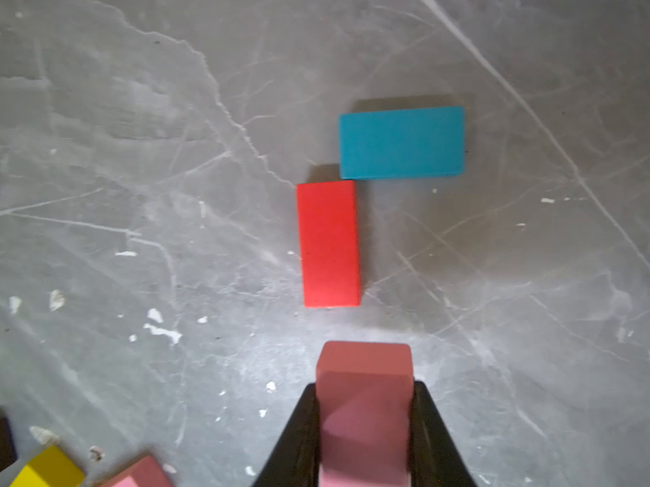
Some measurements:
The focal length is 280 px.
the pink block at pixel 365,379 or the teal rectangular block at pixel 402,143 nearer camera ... The pink block
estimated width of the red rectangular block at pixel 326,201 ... 1.2 inches
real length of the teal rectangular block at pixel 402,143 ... 2.4 inches
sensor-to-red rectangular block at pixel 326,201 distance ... 5.7 inches
